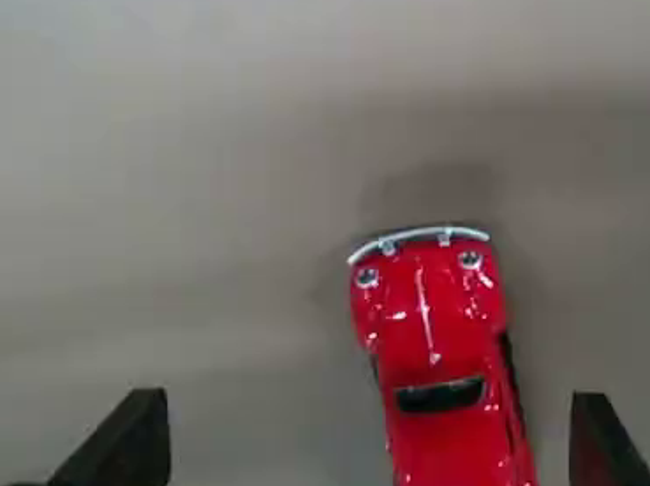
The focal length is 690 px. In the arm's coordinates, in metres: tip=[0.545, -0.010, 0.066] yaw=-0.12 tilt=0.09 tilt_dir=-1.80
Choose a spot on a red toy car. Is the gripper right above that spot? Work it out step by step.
Red toy car: at (428, 303)
Spot straight below the gripper: (384, 325)
Error right in the image: about 0.012 m
Error up in the image: about 0.006 m
Image right, in the arm's axes = (cos(yaw), sin(yaw)) = (cos(-0.12), sin(-0.12)) = (0.993, -0.120)
Image up, in the arm's axes = (-sin(yaw), cos(yaw)) = (0.120, 0.993)
Move = error right * image right + error up * image up = 0.012 * (0.993, -0.120) + 0.006 * (0.120, 0.993) = (0.013, 0.005) m
Goal = tip + move = (0.545, -0.010) + (0.013, 0.005) = (0.558, -0.005) m
Length of the move = sqrt(0.013^2 + 0.005^2) = 0.014 m
Lined up (within 0.02 m)? 0.014 < 0.02, so yes
